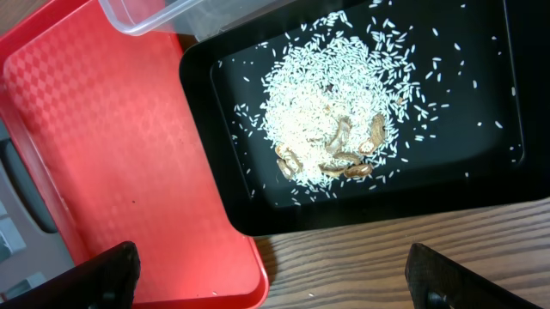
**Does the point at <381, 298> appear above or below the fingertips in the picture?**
Below.

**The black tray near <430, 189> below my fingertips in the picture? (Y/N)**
N.

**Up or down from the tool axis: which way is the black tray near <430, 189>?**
Down.

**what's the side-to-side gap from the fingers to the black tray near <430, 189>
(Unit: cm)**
Right: 14.1 cm.

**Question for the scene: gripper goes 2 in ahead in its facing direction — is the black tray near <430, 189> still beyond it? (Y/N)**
Y.

